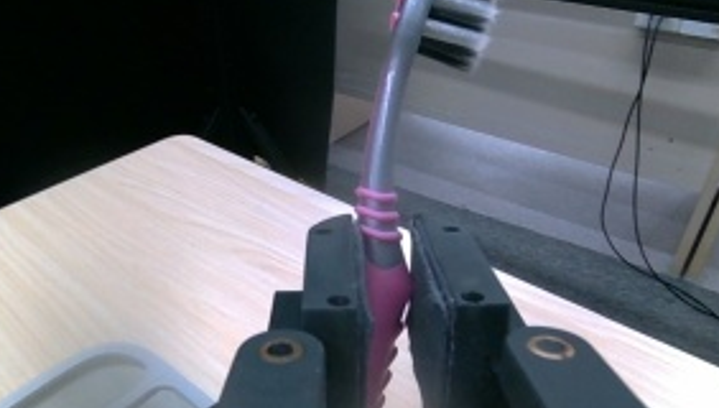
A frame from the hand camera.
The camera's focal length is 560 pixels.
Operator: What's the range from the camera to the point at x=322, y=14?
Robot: ~50.8 in
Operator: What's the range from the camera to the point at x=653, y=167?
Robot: ~52.5 in
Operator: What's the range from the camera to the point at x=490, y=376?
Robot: ~3.1 in
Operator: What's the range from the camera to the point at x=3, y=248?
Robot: ~18.4 in
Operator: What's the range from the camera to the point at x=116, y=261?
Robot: ~17.8 in
